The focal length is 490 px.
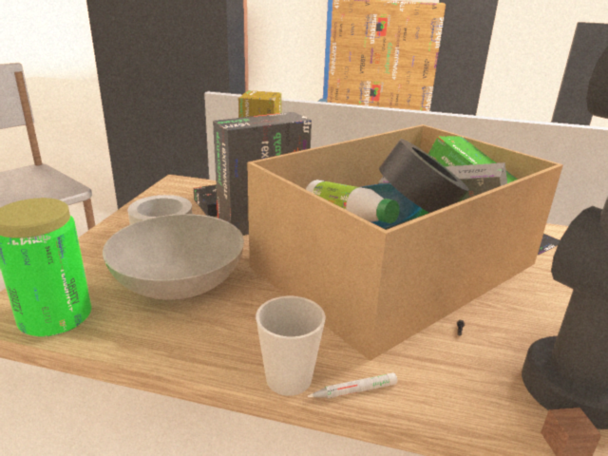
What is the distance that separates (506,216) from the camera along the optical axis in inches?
26.09

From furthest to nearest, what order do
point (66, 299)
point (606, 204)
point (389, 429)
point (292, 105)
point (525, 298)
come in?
1. point (292, 105)
2. point (525, 298)
3. point (66, 299)
4. point (389, 429)
5. point (606, 204)

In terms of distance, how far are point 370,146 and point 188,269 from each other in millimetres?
357

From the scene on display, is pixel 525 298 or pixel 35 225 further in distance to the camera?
pixel 525 298

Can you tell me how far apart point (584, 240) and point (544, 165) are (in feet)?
1.009

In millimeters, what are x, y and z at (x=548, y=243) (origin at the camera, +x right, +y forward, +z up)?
(429, 858, -27)

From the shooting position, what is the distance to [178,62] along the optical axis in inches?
84.80

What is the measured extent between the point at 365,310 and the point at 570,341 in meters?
0.213

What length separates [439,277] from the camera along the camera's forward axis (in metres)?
0.608

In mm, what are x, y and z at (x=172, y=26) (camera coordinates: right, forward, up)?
(-563, 2090, 863)

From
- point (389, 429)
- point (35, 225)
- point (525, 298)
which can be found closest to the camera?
point (389, 429)

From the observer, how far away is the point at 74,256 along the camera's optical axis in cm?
58.2

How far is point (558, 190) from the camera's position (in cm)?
113.1

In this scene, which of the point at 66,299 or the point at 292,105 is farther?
the point at 292,105

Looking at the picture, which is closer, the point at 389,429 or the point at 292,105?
the point at 389,429

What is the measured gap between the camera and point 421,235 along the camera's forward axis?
0.545 meters

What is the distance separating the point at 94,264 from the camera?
74.7cm

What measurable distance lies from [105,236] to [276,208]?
351 millimetres

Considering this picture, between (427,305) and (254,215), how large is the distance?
10.64 inches

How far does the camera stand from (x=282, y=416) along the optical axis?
52.3 centimetres

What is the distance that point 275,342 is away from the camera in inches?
19.05

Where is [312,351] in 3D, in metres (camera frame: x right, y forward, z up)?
(0.008, 0.500, -0.127)

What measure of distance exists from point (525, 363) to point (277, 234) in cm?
34.0
